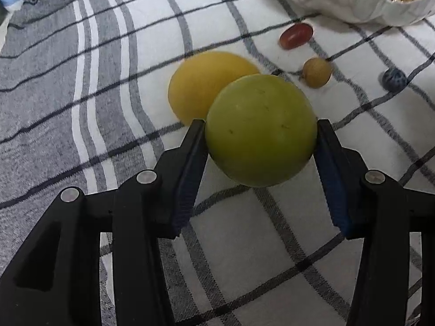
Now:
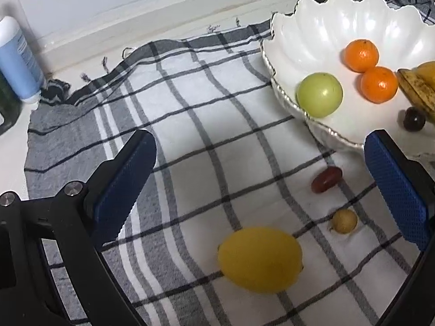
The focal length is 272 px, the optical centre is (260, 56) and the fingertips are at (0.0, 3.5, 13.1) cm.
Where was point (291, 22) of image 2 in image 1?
out of view
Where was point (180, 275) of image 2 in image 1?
[128, 130]
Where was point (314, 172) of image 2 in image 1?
[283, 31]
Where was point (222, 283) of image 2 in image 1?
[173, 139]
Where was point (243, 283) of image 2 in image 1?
[192, 108]
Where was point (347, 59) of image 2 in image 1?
out of view
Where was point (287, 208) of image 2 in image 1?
[253, 60]
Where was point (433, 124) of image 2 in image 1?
[408, 1]
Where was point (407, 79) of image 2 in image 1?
out of view
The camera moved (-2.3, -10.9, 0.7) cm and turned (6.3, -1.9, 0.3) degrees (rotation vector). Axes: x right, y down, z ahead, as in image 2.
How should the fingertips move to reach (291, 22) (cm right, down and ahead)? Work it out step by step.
In image 1: out of view, so can't triangulate
Depth: about 36.2 cm
Right of the camera: about 4.3 cm
Down from the camera: about -4.6 cm
Offset = (right, down, depth) - fingertips = (4.3, -4.6, 36.2) - (0.0, 3.5, 13.1) = (4.3, -8.1, 23.1) cm
If I closed now, would that point be between the fingertips? no
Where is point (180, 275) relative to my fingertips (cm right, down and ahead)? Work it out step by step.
In image 1: (128, 130)
Lens distortion: too large to triangulate
Depth: about 16.6 cm
Right of the camera: about -6.6 cm
Down from the camera: about 18.3 cm
Offset = (right, down, depth) - fingertips = (-6.6, 18.3, 16.6) - (0.0, 3.5, 13.1) = (-6.6, 14.8, 3.5) cm
If I closed now, would that point be between the fingertips? no
